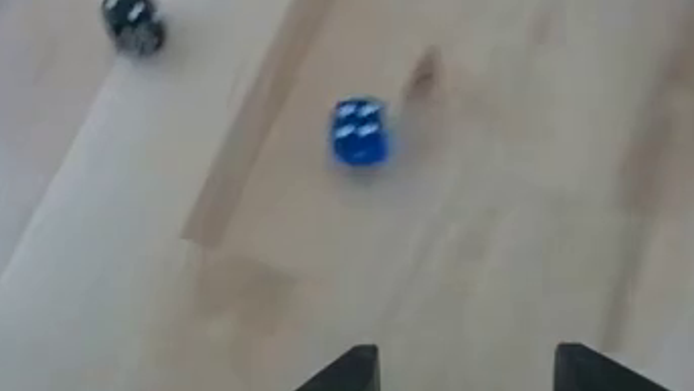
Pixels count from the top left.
Question: How far back from pixel (551,367) is pixel (35,159) along the optical axis?
[A] 8.7 cm [B] 4.4 cm [C] 2.3 cm [D] 17.0 cm
Answer: [B] 4.4 cm

Question: Say the depth of pixel (152,231).
[A] 9.1 cm [B] 26.9 cm [C] 18.8 cm [D] 13.1 cm
Answer: [C] 18.8 cm

Question: quick q: pixel (57,229) under 10 cm from the cam?
[A] No [B] Yes
Answer: [A] No

